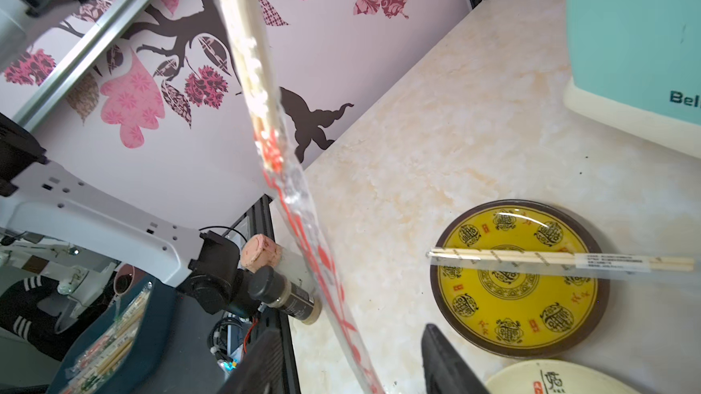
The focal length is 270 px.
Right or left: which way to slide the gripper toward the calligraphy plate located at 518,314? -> right
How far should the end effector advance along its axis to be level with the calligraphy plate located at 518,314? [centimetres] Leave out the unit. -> 11.3
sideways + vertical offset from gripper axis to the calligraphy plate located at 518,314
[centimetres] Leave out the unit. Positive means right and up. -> [15.5, -12.0]
